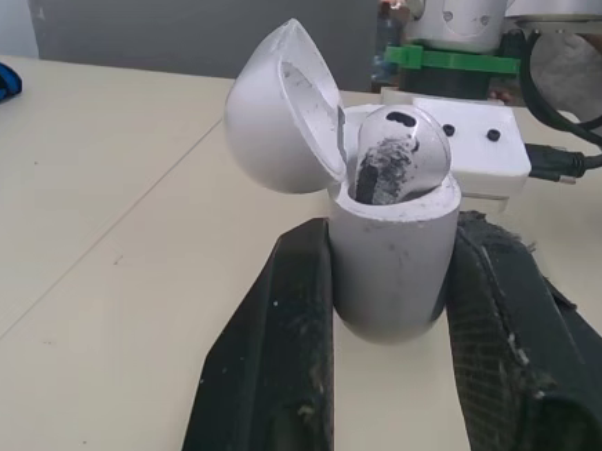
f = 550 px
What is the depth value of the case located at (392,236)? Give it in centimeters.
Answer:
7.4 cm
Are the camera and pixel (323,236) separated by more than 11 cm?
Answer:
no
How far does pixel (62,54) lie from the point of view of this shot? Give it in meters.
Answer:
0.853 m
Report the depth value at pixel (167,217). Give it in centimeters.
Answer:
38.7 cm
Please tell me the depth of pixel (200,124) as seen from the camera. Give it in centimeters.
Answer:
54.0 cm
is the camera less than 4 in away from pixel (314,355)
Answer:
yes
